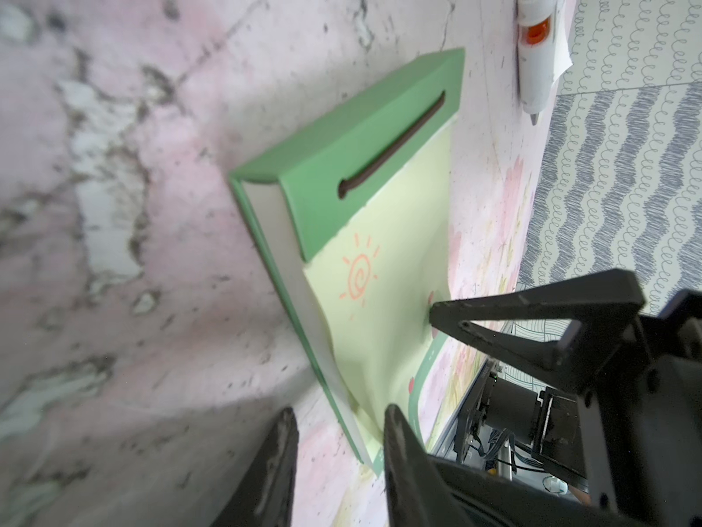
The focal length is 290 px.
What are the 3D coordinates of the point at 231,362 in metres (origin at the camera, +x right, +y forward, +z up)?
(-0.030, 0.074, -0.023)

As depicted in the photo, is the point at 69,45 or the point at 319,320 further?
the point at 319,320

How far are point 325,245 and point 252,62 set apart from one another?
0.130ft

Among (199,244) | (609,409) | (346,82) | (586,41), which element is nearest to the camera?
(199,244)

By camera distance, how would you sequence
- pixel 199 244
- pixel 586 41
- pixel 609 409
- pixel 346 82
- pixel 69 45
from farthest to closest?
pixel 586 41 → pixel 609 409 → pixel 346 82 → pixel 199 244 → pixel 69 45

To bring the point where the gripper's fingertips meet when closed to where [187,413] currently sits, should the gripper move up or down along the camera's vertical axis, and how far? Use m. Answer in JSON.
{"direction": "up", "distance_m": 0.016}

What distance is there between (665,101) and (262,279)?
0.727 m

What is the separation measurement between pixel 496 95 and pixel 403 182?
0.175 m

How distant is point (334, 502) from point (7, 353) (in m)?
0.139

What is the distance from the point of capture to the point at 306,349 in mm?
95

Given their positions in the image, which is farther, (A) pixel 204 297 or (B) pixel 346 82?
(B) pixel 346 82

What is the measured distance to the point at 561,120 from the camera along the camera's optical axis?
0.579 m

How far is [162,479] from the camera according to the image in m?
0.065

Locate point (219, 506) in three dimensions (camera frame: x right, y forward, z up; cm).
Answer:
(-3.6, 8.0, -6.2)

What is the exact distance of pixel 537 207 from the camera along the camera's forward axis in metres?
0.626

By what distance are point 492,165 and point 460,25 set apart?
0.429 feet

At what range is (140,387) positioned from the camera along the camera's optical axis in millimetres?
57

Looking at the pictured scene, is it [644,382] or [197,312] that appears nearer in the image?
[197,312]

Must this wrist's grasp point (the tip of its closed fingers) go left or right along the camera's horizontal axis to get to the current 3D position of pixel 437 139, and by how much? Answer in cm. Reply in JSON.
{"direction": "right", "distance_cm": 3.5}

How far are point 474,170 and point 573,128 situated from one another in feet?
1.722

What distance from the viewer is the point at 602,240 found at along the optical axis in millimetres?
573

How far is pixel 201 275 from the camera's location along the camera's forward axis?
0.204 feet

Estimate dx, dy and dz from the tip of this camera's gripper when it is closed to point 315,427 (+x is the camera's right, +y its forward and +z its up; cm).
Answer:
(-1.0, 1.5, -0.9)

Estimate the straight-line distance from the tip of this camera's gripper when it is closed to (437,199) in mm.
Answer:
88

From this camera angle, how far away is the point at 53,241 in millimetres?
42

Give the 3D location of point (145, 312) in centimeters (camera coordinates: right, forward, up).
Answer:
(-3.9, 5.5, -0.9)

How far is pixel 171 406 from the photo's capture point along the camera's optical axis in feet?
0.207
